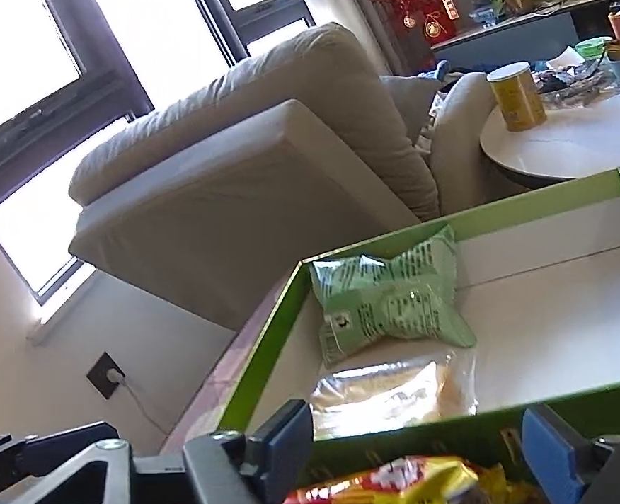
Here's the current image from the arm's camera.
depth from camera for the spot at (584, 34)
(in inches)
77.1 inches

Does the spot at (504, 50) appear closer to the camera than the spot at (12, 230) in this picture?
No

Taking depth into account, what's the distance between the spot at (504, 50) and the spot at (12, 230)? (in inches)
80.6 inches

camera to the spot at (457, 490) distance pls
(in inches)
7.2 inches

